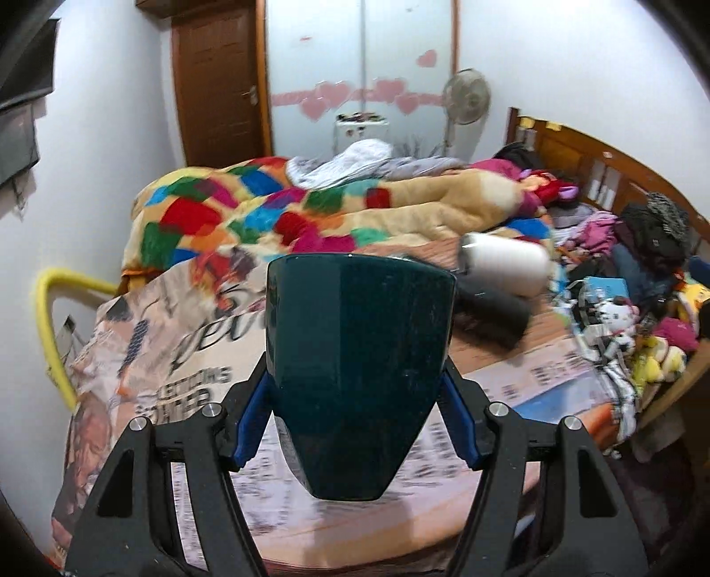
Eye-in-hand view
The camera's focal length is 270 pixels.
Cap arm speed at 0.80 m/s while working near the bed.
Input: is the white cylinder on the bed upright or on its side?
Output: It's lying on its side.
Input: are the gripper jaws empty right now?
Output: No, they're holding a dark teal object.
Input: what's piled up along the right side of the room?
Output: clothes and soft toys
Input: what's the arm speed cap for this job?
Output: 0.80 m/s
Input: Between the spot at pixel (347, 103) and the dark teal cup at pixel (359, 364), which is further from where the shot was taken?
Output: spot at pixel (347, 103)
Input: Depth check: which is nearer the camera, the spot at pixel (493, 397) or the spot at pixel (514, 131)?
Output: spot at pixel (493, 397)
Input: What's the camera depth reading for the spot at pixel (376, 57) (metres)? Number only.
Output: 1.50
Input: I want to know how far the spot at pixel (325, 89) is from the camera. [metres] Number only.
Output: 1.62
